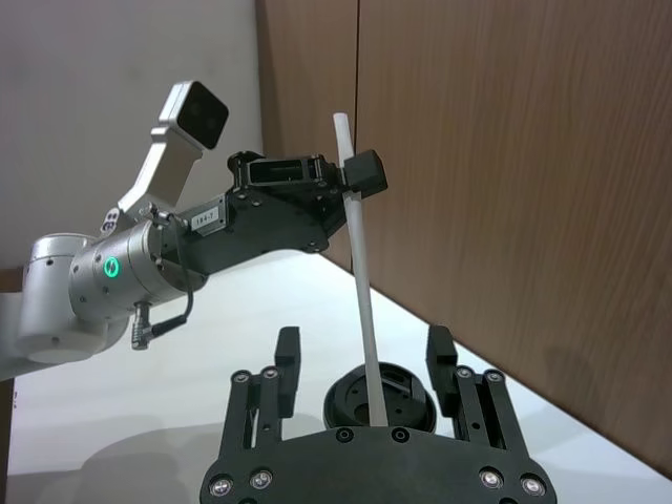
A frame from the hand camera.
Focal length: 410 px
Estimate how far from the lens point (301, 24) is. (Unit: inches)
around 29 inches

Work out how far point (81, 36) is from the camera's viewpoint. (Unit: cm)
around 73 centimetres

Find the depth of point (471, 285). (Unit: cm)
around 53 centimetres

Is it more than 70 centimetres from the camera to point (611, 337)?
nope

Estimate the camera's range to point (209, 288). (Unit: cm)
around 71 centimetres

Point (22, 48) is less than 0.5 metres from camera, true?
nope

